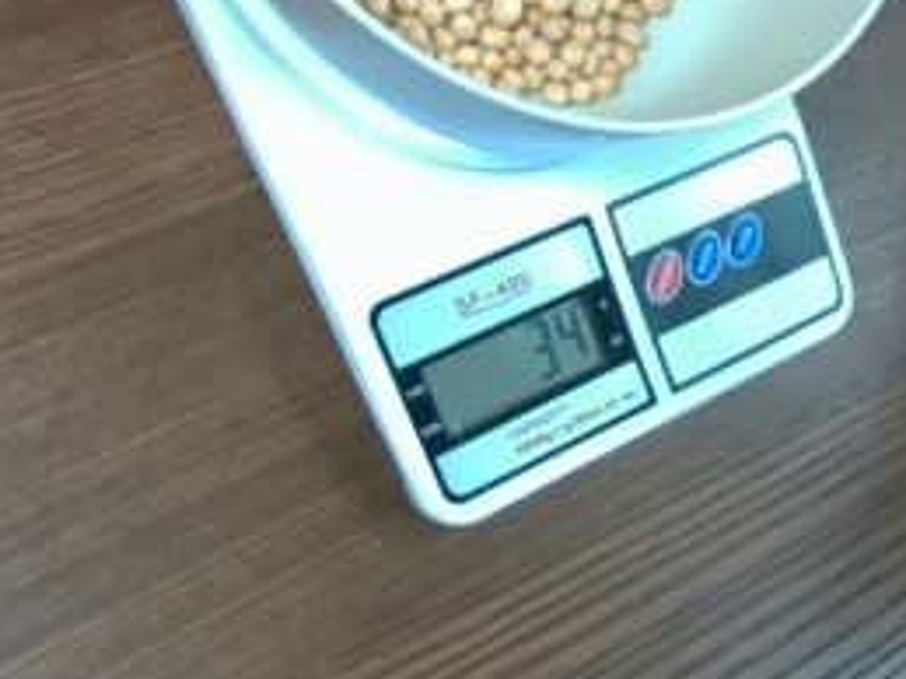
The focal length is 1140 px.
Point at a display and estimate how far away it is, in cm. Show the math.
Position in the image: (529, 358)
Edge pixels: (434, 405), (593, 331)
Size in the image = √((593 - 434)² + (405 - 331)²) = 175 px
True size ≈ 4.8 cm
Distance = focal length · true size / size in the image = 1140 · 4.8 / 175 = 31.3 cm
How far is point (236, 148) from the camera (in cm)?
28.6
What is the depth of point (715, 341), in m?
0.326
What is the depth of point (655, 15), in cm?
27.9
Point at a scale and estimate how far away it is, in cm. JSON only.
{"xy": [561, 288], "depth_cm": 30.1}
